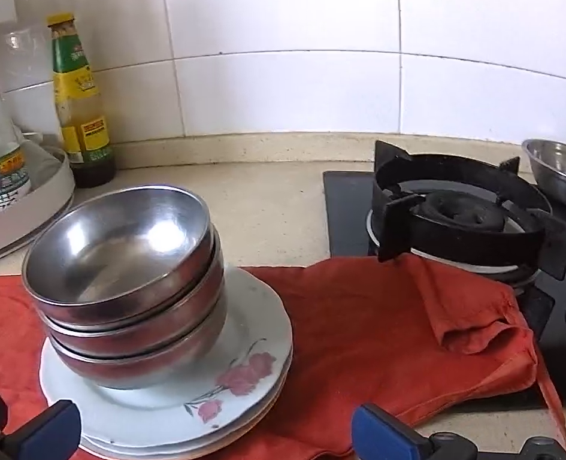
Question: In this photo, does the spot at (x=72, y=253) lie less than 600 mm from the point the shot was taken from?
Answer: yes

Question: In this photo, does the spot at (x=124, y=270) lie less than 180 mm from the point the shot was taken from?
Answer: no

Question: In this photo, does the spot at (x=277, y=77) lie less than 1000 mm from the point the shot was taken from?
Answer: yes

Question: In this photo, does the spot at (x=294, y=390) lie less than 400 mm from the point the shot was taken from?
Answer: yes

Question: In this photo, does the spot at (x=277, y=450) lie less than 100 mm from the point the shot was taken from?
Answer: no

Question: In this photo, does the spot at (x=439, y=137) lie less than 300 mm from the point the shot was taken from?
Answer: no

